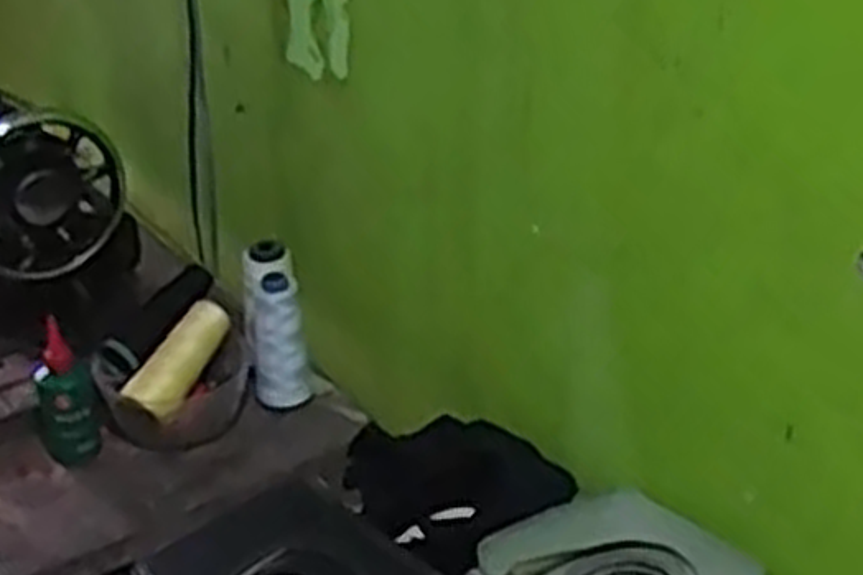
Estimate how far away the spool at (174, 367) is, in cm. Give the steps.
Edges: (224, 309), (139, 409)
Actual size ≈ 10.4 cm
Size in pixels = √((224 - 139)² + (409 - 309)²) = 131 px
Focal length ≈ 1290 px
Distance = focal length · actual size / size in pixels = 1290 · 10.4 / 131 = 102.4 cm
